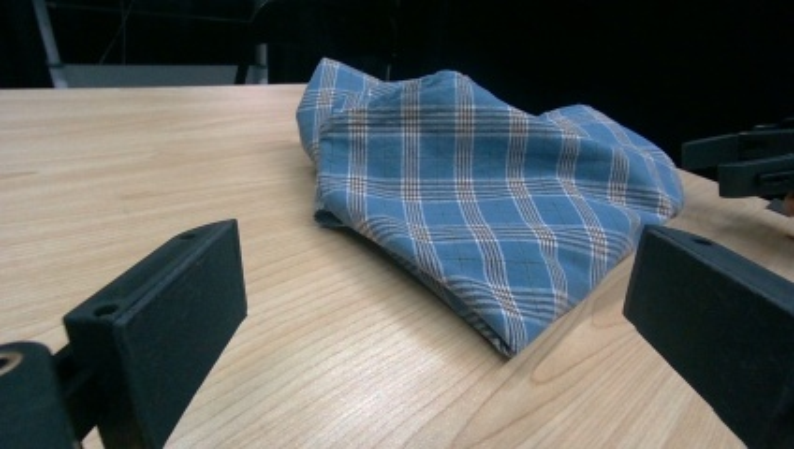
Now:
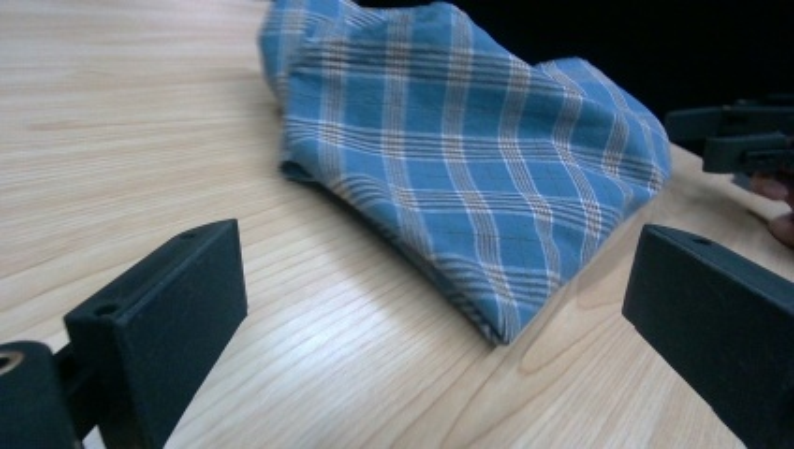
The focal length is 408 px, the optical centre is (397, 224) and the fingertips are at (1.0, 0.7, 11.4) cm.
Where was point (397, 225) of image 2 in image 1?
[413, 254]
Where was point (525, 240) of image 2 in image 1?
[530, 263]
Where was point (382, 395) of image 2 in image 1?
[400, 400]
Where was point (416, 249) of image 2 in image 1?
[430, 274]
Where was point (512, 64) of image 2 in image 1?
[510, 114]
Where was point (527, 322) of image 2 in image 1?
[535, 336]
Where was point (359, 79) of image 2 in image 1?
[379, 138]
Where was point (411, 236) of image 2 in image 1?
[425, 263]
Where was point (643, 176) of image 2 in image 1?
[650, 203]
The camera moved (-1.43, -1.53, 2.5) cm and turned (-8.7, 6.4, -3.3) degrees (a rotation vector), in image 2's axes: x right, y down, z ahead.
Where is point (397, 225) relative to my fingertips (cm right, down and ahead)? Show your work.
Match in image 1: (413, 254)
Lens distortion: small
Corrected for the turn = (413, 254) rotated by (8.7, -6.4, 3.3) degrees = (367, 191)
Parallax in y = 191 - 225 = -34 px
Pixels from centre = 191 - 224 = -33 px
Depth = (focal length * move down - pixels from centre * move ahead) / parallax = (408 * (-1.53) - (-33) * 2.5) / (-34) = (-624.24 - (-82.5)) / (-34) = -541.74 / (-34) = 15.9 cm
Right of the camera = (x - centre x) * depth / focal length = (397 - 397) * 15.9 / 408 = 0.0 cm
Down from the camera = (y - centre y) * depth / focal length = (225 - 224) * 15.9 / 408 = 0.0 cm
Offset = (right, down, depth) - fingertips = (0.0, 0.0, 15.9) - (1.0, 0.7, 11.4) = (-1.0, -0.7, 4.5) cm
Would the fingertips close on that exact spot? no
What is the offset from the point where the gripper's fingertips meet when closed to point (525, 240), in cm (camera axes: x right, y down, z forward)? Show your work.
Match in image 1: (530, 263)
Lens distortion: small
Corrected for the turn = (530, 263) rotated by (8.7, -6.4, 3.3) degrees = (480, 207)
Parallax in x = 480 - 525 = -45 px
Pixels from centre = 480 - 397 = 83 px
Depth = (focal length * move right - pixels from centre * move ahead) / parallax = (408 * (-1.43) - 83 * 2.5) / (-45) = (-583.44 - 207.5) / (-45) = -790.94 / (-45) = 17.6 cm
Right of the camera = (x - centre x) * depth / focal length = (525 - 397) * 17.6 / 408 = 5.5 cm
Down from the camera = (y - centre y) * depth / focal length = (240 - 224) * 17.6 / 408 = 0.7 cm
Offset = (right, down, depth) - fingertips = (5.5, 0.7, 17.6) - (1.0, 0.7, 11.4) = (4.5, 0.0, 6.2) cm
Would the fingertips close on that exact spot? no
